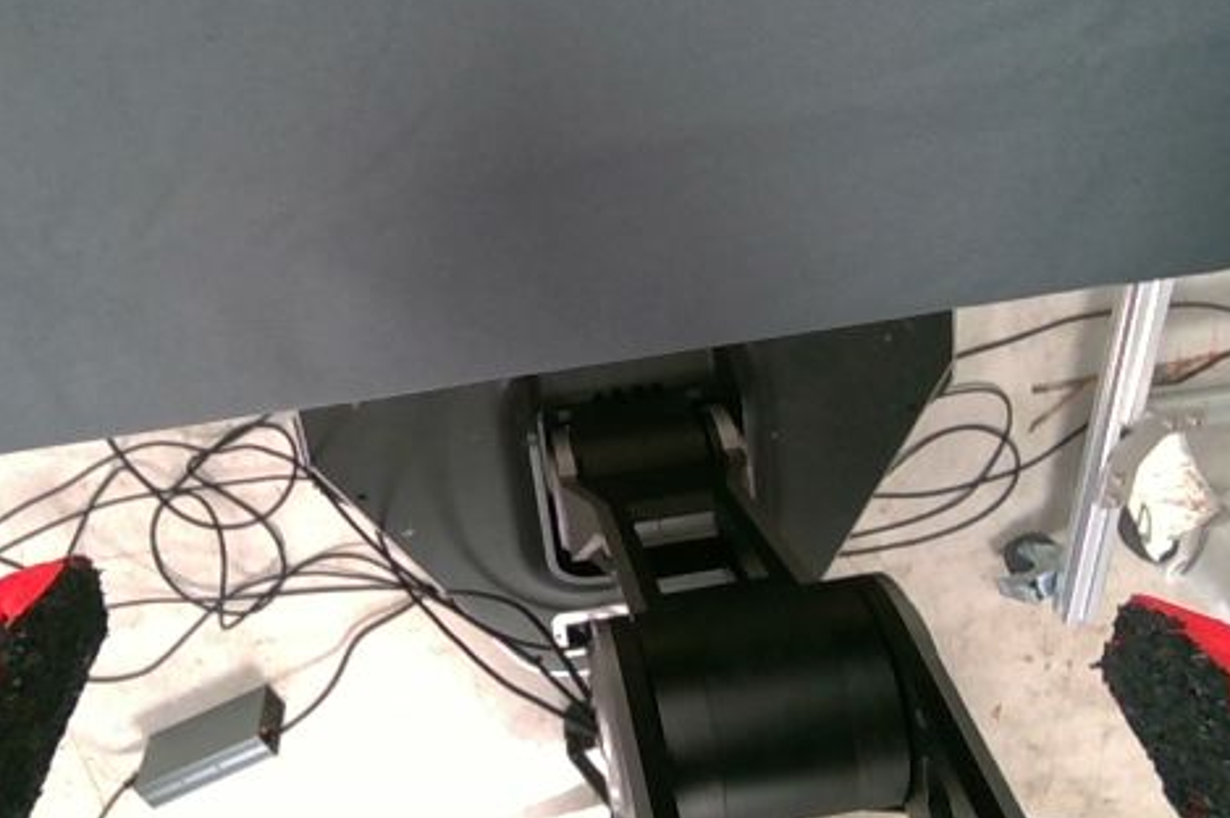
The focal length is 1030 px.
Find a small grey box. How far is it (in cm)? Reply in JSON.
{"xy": [208, 743], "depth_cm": 139.4}
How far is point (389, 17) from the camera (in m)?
0.23
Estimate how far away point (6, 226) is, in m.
0.24
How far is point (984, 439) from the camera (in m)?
1.33
